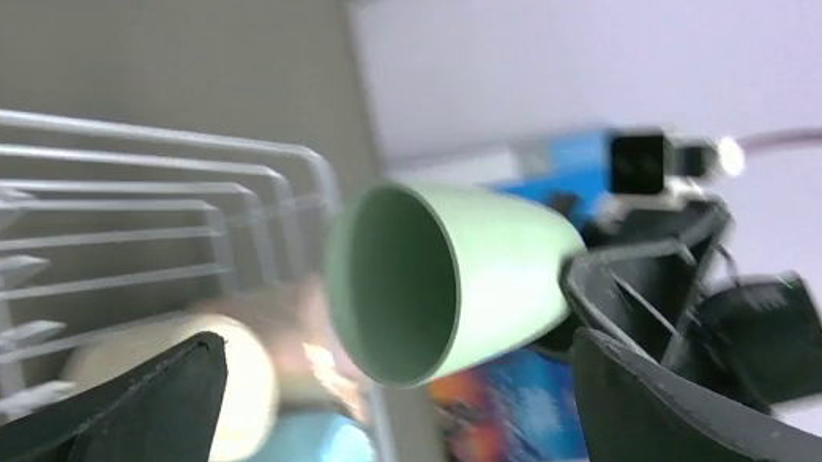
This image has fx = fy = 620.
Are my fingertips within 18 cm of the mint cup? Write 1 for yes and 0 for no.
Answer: 1
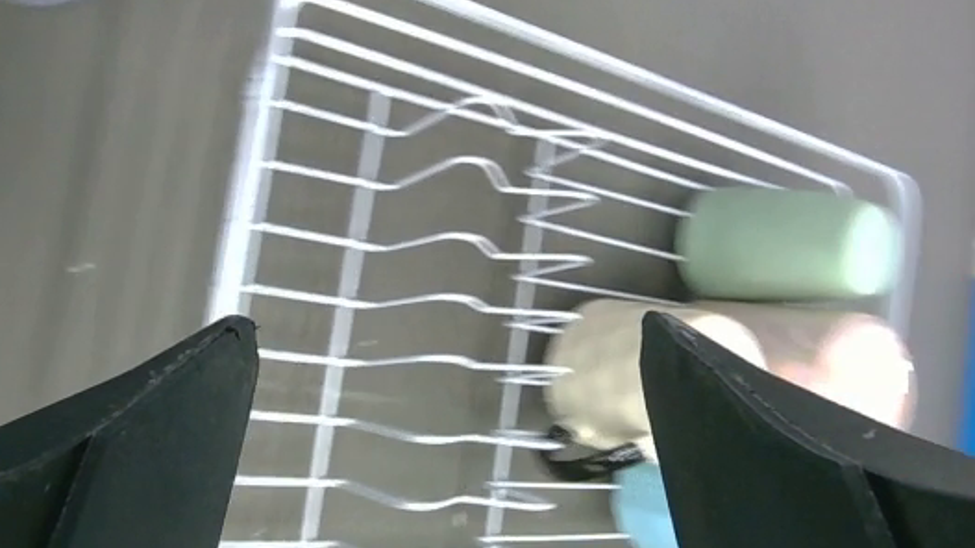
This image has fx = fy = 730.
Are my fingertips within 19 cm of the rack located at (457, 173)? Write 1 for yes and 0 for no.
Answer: 0
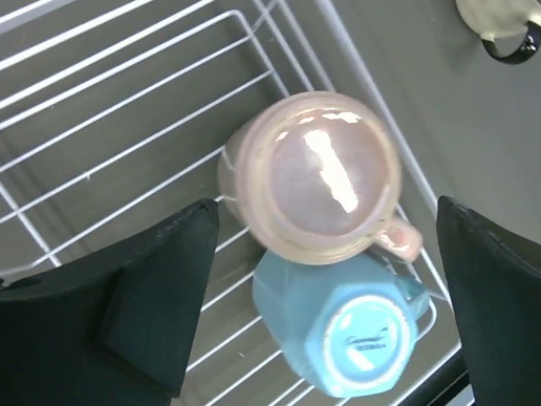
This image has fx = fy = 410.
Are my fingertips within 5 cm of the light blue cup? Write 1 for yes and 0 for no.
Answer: 0
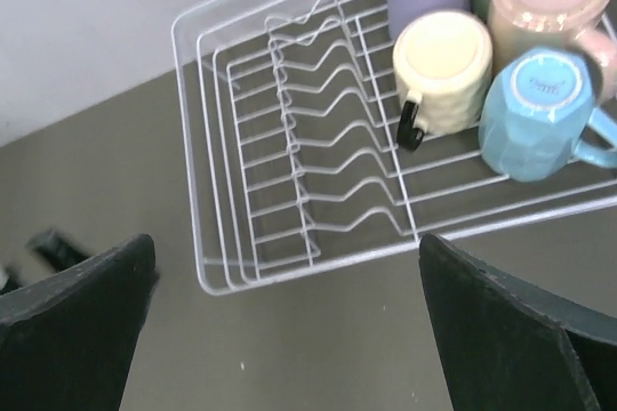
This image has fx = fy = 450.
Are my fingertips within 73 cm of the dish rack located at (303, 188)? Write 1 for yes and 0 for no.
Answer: 1
